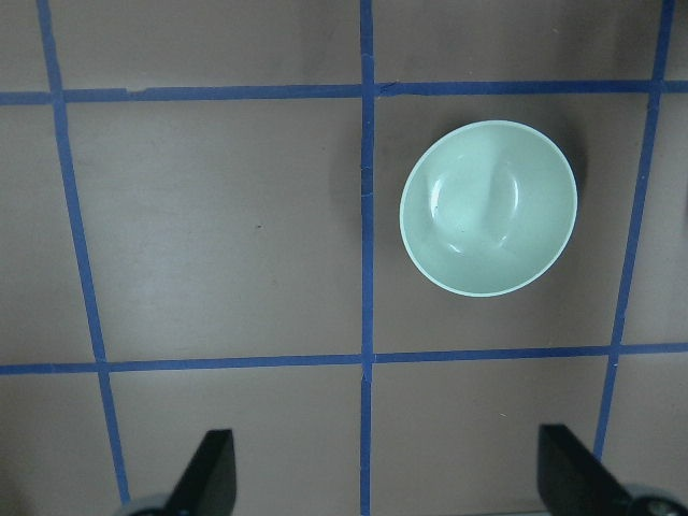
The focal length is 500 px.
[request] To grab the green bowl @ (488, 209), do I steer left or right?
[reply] Right
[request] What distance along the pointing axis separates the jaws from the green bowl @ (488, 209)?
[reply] Roughly 11.0 in
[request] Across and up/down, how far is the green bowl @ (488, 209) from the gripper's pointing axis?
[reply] 4.3 in to the right, 2.7 in up
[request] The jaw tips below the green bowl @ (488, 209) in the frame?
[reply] Yes
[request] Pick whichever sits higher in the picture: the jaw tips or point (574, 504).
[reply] The jaw tips
